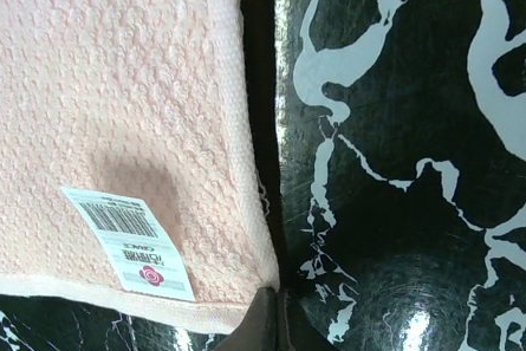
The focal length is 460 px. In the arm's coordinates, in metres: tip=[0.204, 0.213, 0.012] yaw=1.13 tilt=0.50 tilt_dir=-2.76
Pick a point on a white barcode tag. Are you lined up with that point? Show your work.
White barcode tag: at (144, 258)
Where the gripper would land: (279, 296)
Gap right in the picture ~ -0.048 m
Gap up in the picture ~ 0.006 m
Picture right, in the arm's axes = (cos(yaw), sin(yaw)) = (cos(1.13), sin(1.13)) = (0.427, 0.904)
Picture up, in the arm's axes = (-sin(yaw), cos(yaw)) = (-0.904, 0.427)
Move = gap right * picture right + gap up * picture up = -0.048 * (0.427, 0.904) + 0.006 * (-0.904, 0.427) = (-0.026, -0.041) m
Goal = tip + move = (0.204, 0.213) + (-0.026, -0.041) = (0.178, 0.172) m
Distance to move = sqrt((-0.026)**2 + (-0.041)**2) = 0.049 m
Lined up (within 0.02 m)? 0.049 >= 0.02, so no
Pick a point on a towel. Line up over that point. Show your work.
Towel: at (84, 70)
Where the gripper would land: (279, 296)
Gap right in the picture ~ -0.057 m
Gap up in the picture ~ 0.068 m
Picture right, in the arm's axes = (cos(yaw), sin(yaw)) = (cos(1.13), sin(1.13)) = (0.427, 0.904)
Picture up, in the arm's axes = (-sin(yaw), cos(yaw)) = (-0.904, 0.427)
Move = gap right * picture right + gap up * picture up = -0.057 * (0.427, 0.904) + 0.068 * (-0.904, 0.427) = (-0.086, -0.022) m
Goal = tip + move = (0.204, 0.213) + (-0.086, -0.022) = (0.118, 0.191) m
Distance to move = sqrt((-0.086)**2 + (-0.022)**2) = 0.089 m
Lined up to begin with (within 0.02 m)? 0.089 >= 0.02, so no
